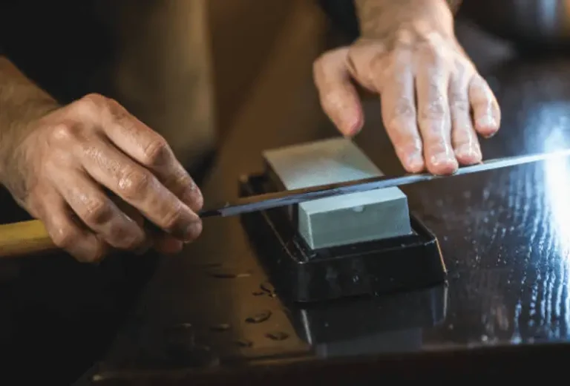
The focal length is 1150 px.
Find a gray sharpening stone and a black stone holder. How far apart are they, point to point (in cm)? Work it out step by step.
Gray sharpening stone: at (343, 207), depth ≈ 73.8 cm
Black stone holder: at (338, 261), depth ≈ 73.0 cm
Offset across the image ≈ 3.4 cm
Depth offset = 73.8 − 73.0 = 0.8 cm
Total distance = √(offset across the image² + depth offset²) = √(3.4² + 0.8²) = 3.5 cm
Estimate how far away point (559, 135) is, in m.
1.019
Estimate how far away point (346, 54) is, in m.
0.887
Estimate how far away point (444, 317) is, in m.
0.707
